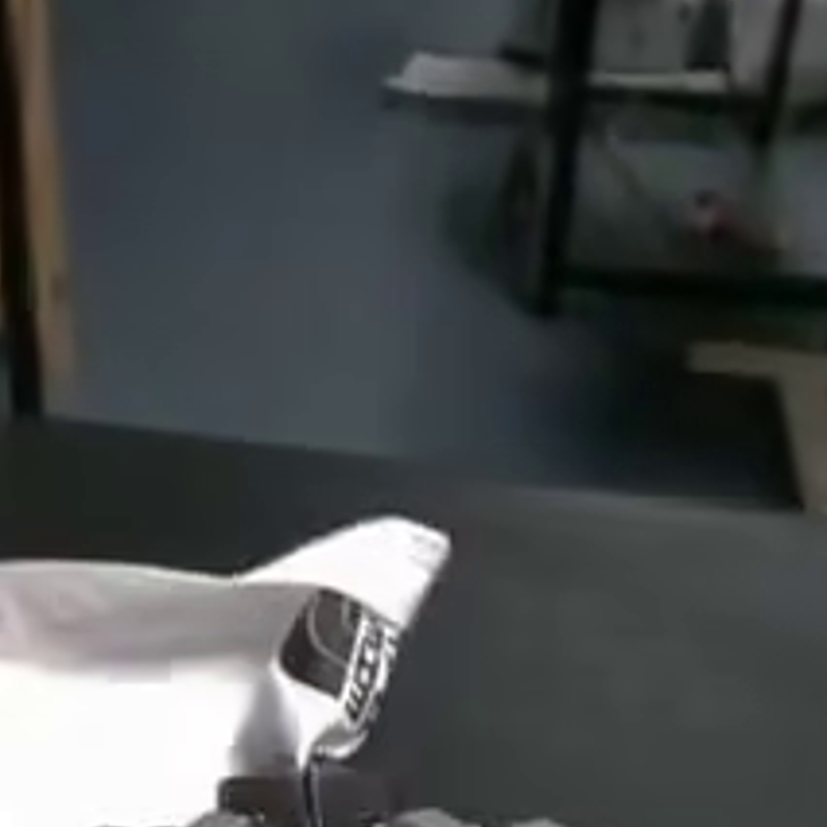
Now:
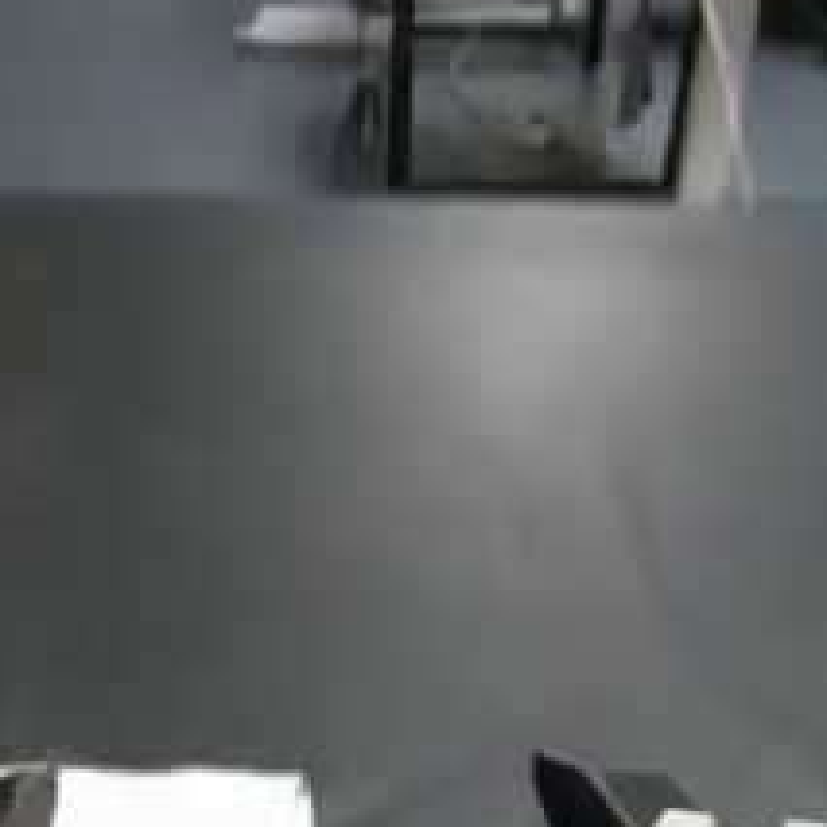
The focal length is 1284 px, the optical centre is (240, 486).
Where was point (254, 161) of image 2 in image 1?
[401, 233]
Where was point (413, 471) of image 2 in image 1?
out of view
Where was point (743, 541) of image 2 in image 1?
out of view
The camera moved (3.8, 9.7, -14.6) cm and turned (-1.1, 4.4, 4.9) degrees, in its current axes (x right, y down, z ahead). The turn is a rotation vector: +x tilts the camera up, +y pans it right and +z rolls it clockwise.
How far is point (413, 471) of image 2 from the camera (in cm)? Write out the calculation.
Match in image 1: out of view, so can't triangulate
Depth by eye ≈ 33.6 cm
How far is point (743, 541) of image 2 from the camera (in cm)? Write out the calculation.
Match in image 1: out of view, so can't triangulate
Depth by eye ≈ 30.6 cm
